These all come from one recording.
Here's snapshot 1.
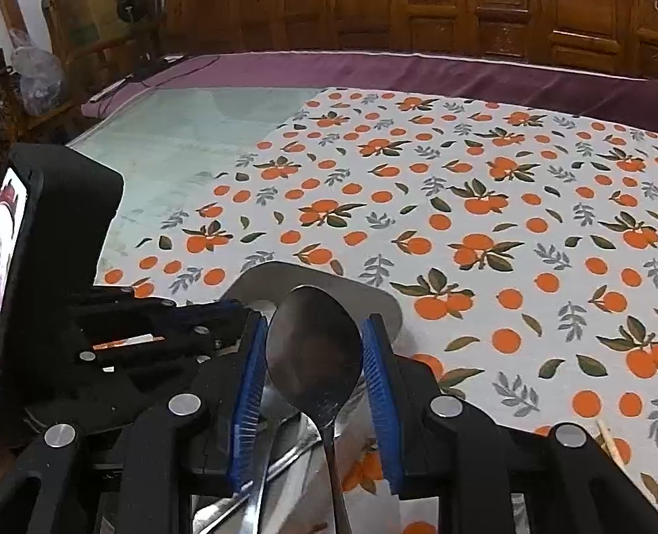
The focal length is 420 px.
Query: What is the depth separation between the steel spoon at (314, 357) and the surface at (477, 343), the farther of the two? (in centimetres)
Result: 17.0
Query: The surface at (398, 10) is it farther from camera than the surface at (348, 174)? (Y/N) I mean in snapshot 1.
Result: Y
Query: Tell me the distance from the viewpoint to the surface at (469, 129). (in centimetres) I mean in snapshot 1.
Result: 50.1
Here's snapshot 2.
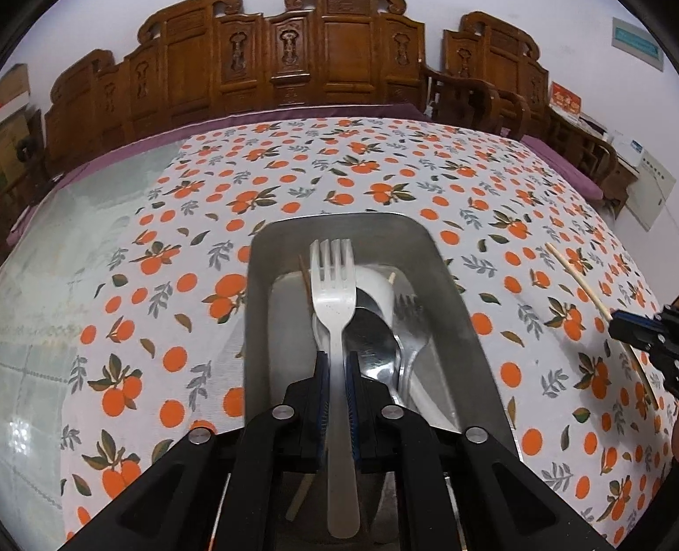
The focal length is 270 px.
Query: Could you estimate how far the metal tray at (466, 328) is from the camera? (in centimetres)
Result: 14.0
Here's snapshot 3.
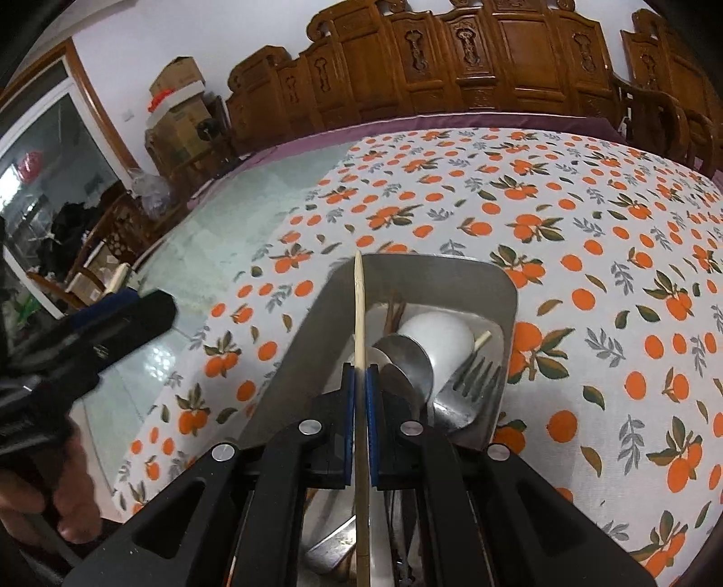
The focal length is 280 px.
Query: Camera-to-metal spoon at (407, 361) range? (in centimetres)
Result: 15.3
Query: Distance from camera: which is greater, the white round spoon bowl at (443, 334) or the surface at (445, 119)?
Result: surface at (445, 119)
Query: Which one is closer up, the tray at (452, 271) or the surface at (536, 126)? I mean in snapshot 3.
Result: tray at (452, 271)
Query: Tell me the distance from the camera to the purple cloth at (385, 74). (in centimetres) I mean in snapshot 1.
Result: 99.6
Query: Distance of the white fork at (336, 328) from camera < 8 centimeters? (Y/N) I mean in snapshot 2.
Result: N
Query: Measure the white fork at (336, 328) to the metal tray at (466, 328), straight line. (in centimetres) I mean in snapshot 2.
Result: 7.4
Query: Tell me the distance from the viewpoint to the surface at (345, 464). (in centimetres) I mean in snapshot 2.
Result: 9.9
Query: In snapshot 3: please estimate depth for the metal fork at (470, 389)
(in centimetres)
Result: 15.4
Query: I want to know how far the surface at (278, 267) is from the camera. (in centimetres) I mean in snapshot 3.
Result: 31.5
